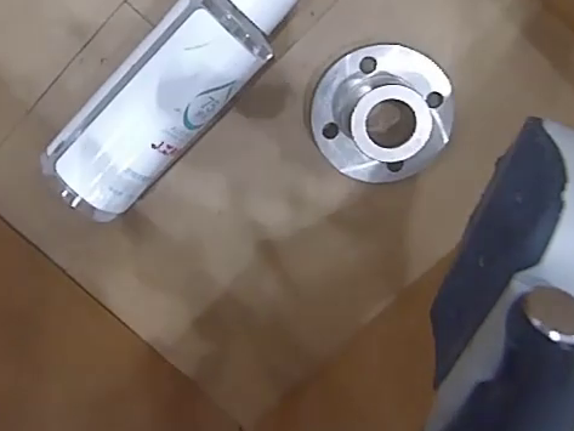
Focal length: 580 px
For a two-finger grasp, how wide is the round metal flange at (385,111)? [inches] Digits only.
2.3
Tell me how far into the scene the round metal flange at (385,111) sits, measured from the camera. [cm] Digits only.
22.7
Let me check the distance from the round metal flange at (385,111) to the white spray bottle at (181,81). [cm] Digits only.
8.2
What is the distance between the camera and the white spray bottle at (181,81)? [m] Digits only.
0.206
